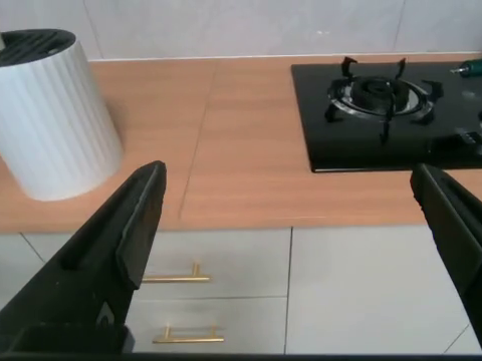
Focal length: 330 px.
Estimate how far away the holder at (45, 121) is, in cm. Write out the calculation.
Actual span ≈ 23.1 cm
Edge pixels: (3, 36), (81, 192)
Span in pixels = √((81 − 3)² + (192 − 36)²) = 174 px
Distance = focal length × actual span ÷ span in pixels = 330 × 23.1 ÷ 174 = 43.8 cm
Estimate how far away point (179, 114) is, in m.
0.662
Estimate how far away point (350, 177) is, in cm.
51.3
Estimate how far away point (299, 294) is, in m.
0.662
